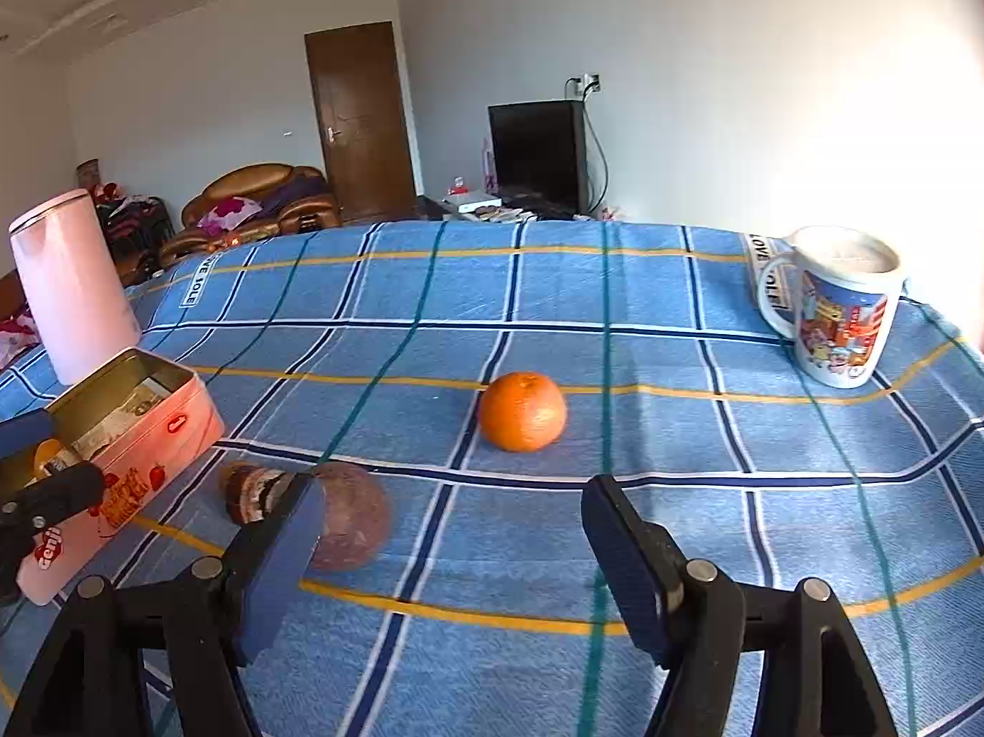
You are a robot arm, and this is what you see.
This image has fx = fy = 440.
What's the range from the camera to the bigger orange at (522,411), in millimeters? About 218mm from the camera.
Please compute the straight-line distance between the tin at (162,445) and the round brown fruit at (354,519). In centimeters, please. Roughly 15.8cm.
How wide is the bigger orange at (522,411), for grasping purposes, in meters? That'd be about 0.048m.
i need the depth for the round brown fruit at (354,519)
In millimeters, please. Its depth is about 162mm.
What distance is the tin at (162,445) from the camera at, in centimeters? I'd estimate 22.8cm.
